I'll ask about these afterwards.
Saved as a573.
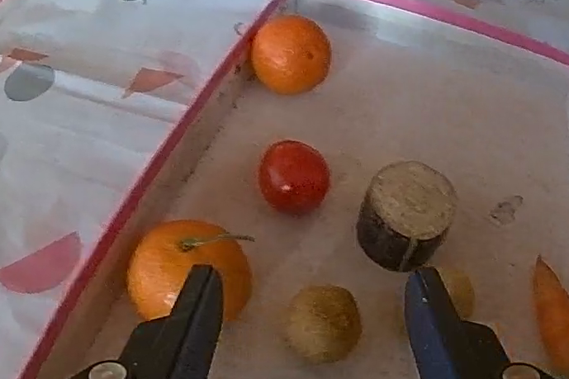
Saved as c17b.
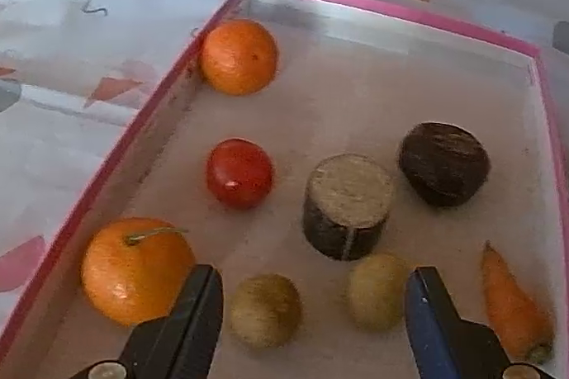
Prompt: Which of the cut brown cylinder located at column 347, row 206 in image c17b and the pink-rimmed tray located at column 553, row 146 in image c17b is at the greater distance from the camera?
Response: Of the pair the cut brown cylinder located at column 347, row 206 in image c17b and the pink-rimmed tray located at column 553, row 146 in image c17b, the one farther out is the pink-rimmed tray.

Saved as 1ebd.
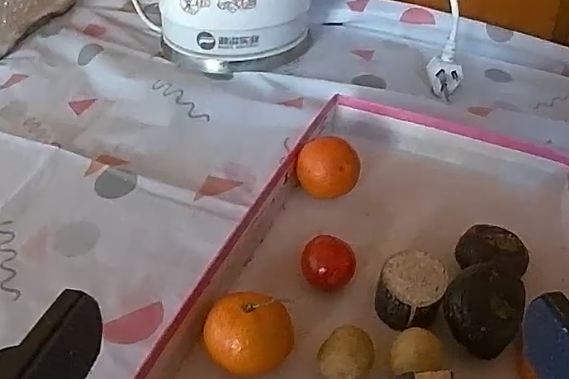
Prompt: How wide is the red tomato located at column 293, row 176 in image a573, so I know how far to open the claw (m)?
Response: Edge to edge, the red tomato located at column 293, row 176 in image a573 spans 0.029m.

